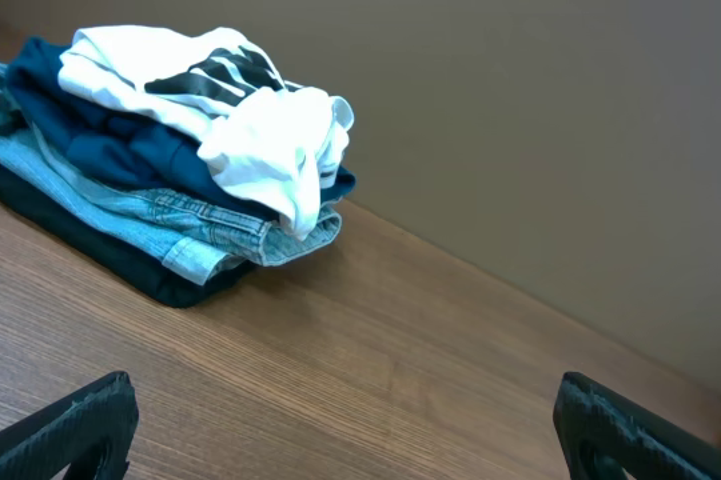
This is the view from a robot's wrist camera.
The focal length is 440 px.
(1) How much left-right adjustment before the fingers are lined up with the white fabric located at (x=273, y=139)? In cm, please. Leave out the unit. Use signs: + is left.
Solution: 5.4
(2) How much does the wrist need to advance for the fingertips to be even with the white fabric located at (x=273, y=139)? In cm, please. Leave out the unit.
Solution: 23.9
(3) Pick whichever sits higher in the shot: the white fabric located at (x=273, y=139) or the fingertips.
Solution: the white fabric located at (x=273, y=139)
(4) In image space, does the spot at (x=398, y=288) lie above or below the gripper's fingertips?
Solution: above
